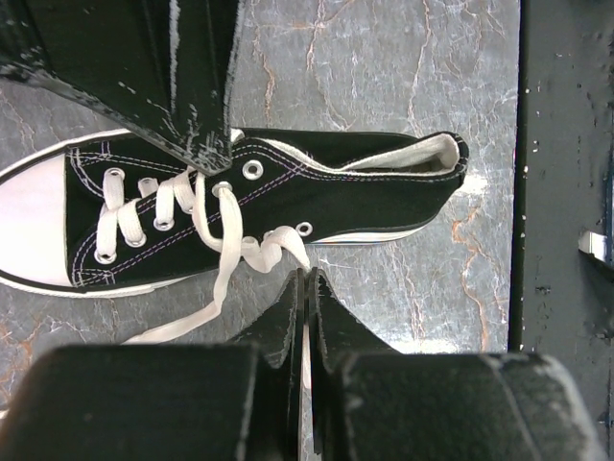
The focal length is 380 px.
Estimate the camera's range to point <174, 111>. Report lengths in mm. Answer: About 127 millimetres from the camera.
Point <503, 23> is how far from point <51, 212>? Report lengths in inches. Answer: That's roughly 11.7 inches.
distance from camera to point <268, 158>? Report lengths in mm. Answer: It's about 174 millimetres away.
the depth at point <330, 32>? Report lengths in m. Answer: Around 0.242 metres.
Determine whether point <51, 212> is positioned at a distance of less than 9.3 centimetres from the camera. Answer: No
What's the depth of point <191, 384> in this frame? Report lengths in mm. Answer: Looks like 32 millimetres.
